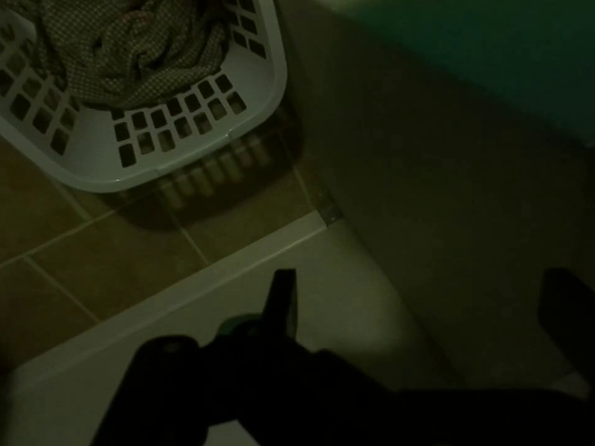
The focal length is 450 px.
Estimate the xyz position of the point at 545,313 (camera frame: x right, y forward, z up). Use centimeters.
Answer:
(8.7, 15.2, -3.2)

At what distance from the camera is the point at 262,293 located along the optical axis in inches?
40.25

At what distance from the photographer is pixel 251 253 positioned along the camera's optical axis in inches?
42.91

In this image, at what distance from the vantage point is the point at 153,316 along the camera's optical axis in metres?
1.036

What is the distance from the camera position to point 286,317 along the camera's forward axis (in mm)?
128

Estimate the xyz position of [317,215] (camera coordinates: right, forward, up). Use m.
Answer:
(0.051, 1.114, 0.019)

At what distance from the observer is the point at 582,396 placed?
0.329 metres

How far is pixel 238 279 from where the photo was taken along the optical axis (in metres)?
1.065

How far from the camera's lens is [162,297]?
1069 millimetres

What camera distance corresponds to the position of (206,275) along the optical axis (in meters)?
1.080

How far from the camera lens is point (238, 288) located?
1.048 m
